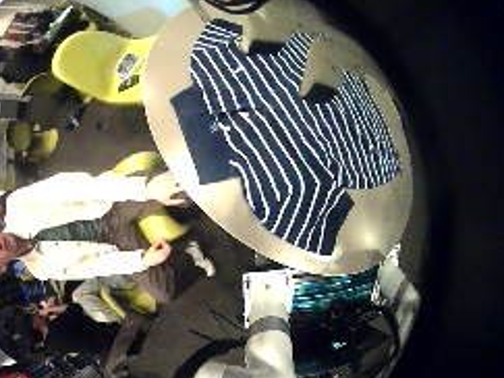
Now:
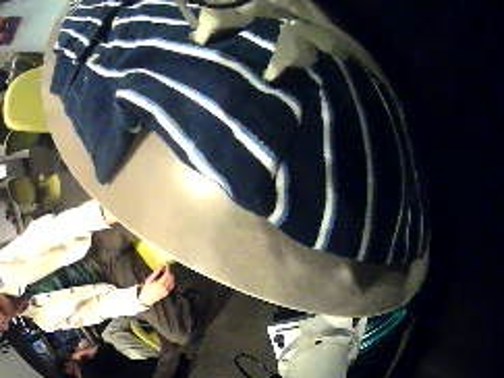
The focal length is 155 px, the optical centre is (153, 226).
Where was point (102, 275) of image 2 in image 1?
[106, 237]
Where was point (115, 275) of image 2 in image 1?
[118, 239]
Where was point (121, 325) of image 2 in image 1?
[91, 288]
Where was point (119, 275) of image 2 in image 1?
[123, 239]
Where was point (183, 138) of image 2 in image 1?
[248, 190]
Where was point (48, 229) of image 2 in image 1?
[80, 185]
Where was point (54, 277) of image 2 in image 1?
[66, 229]
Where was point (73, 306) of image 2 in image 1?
[76, 258]
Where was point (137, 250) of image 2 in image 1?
[139, 224]
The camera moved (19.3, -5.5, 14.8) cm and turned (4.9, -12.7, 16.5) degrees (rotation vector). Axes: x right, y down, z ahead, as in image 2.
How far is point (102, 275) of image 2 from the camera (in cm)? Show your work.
Match in image 1: (106, 237)
Lens distortion: small
With the camera's turn undone = (106, 237) rotated by (-4.9, 12.7, -16.5) degrees = (148, 257)
Parallax in x = 148 - 102 = 46 px
Pixels from centre = 148 - 153 = -5 px
Depth = (focal length · move right - pixels from centre · move ahead) / parallax = (155 · 19.3 - (-5) · 14.8) / 46 = (2991.5 - (-74)) / 46 = 3065.5 / 46 = 66.6 cm
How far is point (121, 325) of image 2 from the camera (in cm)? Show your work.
Match in image 1: (91, 288)
Lens distortion: too large to triangulate
Depth ≈ 111.3 cm
